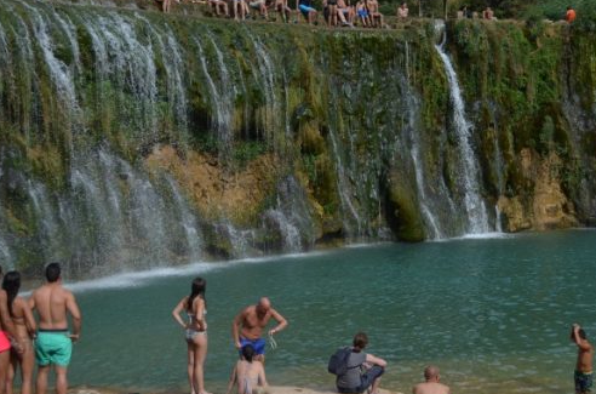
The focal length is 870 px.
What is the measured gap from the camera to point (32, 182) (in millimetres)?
19807

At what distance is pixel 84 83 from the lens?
2116 centimetres

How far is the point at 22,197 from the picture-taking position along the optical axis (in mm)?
19541

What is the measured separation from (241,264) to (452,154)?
375 inches

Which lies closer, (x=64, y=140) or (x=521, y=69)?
(x=64, y=140)

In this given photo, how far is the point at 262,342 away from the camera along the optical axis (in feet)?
34.6

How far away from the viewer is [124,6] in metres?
24.7

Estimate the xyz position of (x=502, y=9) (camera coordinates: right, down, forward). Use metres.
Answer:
(9.74, -8.96, 41.28)

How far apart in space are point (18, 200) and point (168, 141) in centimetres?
457

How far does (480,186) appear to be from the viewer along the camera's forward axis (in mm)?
28238

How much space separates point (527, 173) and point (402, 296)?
13632 mm

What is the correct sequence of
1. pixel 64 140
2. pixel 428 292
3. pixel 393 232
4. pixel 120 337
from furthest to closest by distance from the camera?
pixel 393 232 > pixel 64 140 > pixel 428 292 > pixel 120 337

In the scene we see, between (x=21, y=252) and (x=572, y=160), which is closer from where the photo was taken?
(x=21, y=252)

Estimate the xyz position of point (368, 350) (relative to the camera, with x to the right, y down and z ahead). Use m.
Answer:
(1.06, 2.29, 12.89)

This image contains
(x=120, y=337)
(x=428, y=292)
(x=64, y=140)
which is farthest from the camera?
(x=64, y=140)

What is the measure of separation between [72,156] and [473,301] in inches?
395

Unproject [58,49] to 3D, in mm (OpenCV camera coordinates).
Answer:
(-5578, -3449, 20751)

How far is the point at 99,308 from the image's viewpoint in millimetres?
16300

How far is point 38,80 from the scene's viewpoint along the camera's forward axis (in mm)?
20266

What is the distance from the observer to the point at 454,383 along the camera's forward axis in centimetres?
1119

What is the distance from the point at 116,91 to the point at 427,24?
464 inches

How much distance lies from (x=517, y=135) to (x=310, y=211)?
886cm

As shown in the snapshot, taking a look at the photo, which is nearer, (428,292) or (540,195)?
(428,292)
